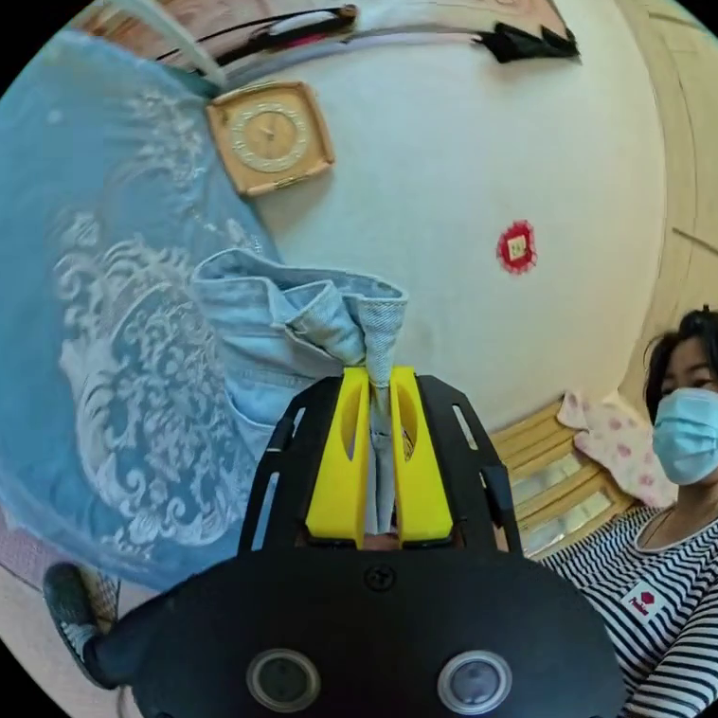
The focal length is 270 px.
1. i need the depth for the surface at (x=487, y=383)
[centimeters]
215
2. Camera distance of the surface at (x=574, y=429) in centimeters?
227
3. Guess how far the surface at (x=394, y=269) is from the lens. [centimeters]
148
4. checking depth order, the surface at (x=272, y=157) or the surface at (x=525, y=223) nearer the camera?
surface at (x=272, y=157)
5. How much distance lies between the surface at (x=272, y=157) and the surface at (x=487, y=383), point to point in centimeters?
222
6. Camera-to-surface at (x=437, y=243) range in centimeters?
142
7. How far off is the surface at (x=458, y=313) from whoever took this picture in centimeters?
171
